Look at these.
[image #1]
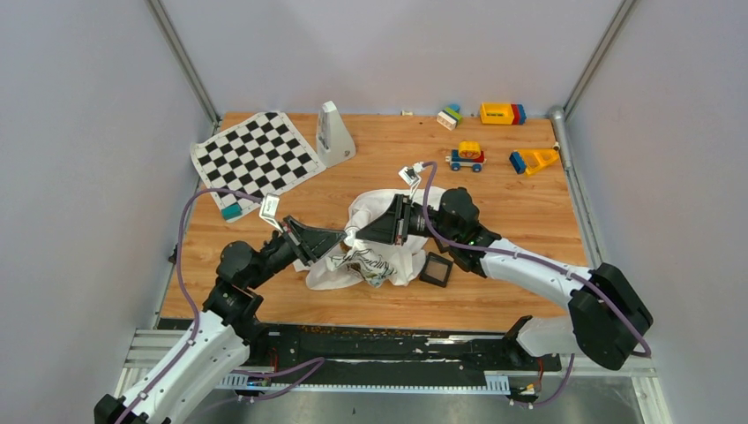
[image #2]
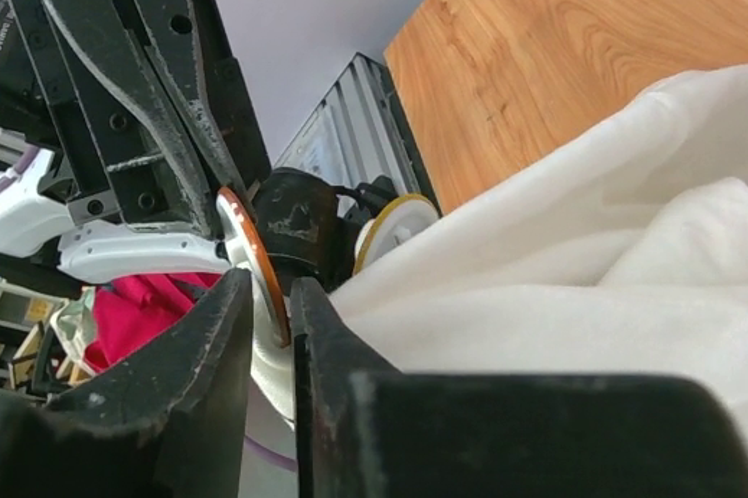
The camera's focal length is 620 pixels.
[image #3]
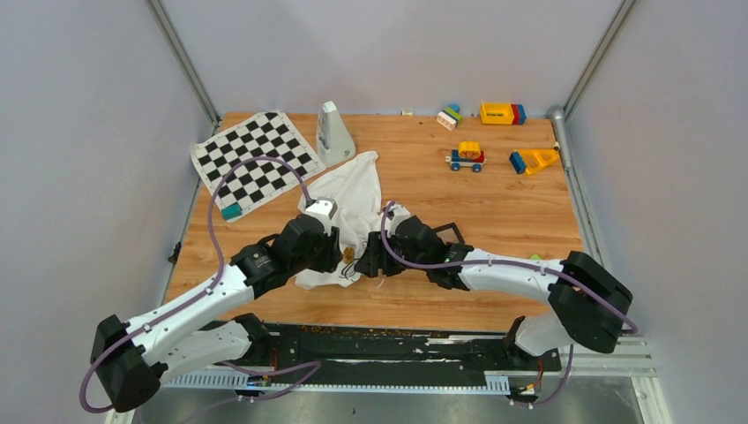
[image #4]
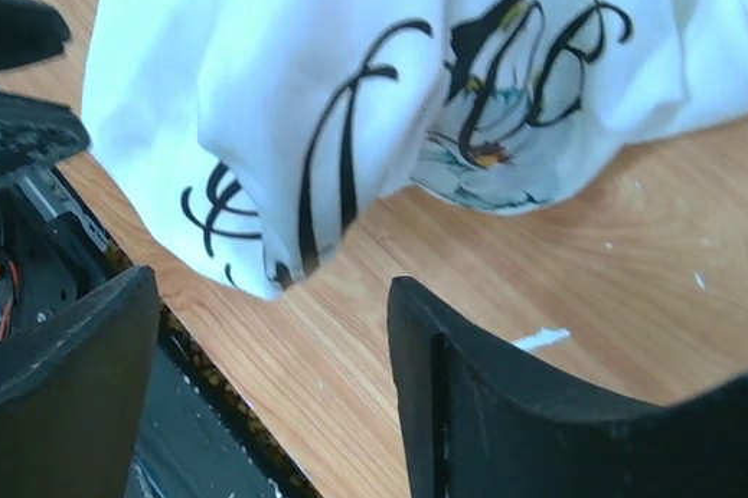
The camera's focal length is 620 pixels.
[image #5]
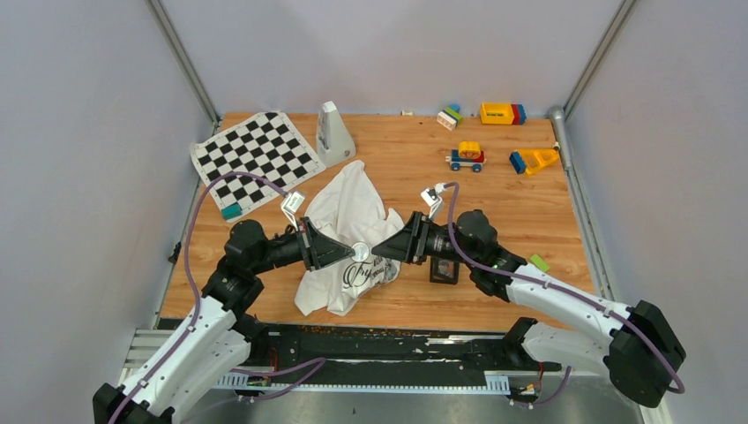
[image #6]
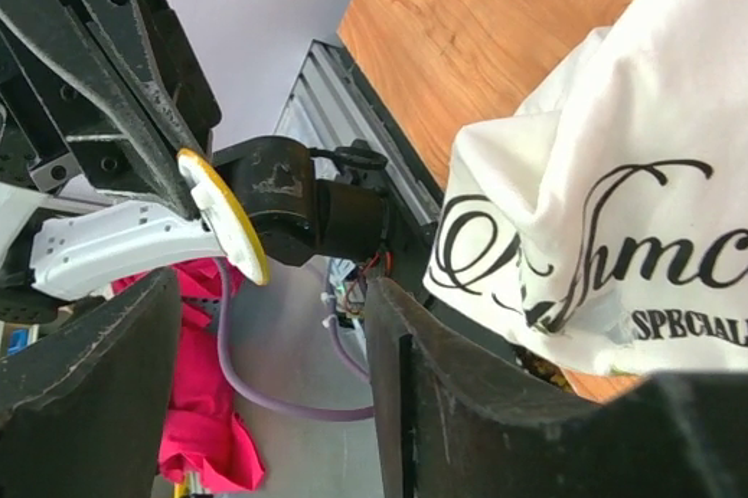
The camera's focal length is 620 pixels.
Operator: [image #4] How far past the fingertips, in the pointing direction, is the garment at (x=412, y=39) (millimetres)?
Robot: Around 25 mm to go.
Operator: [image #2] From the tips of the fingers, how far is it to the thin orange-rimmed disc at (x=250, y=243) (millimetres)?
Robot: The thin orange-rimmed disc at (x=250, y=243) is 15 mm away.
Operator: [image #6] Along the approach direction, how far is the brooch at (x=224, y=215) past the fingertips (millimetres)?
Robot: 36 mm forward.
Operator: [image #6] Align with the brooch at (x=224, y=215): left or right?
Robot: Left, judging by the image.
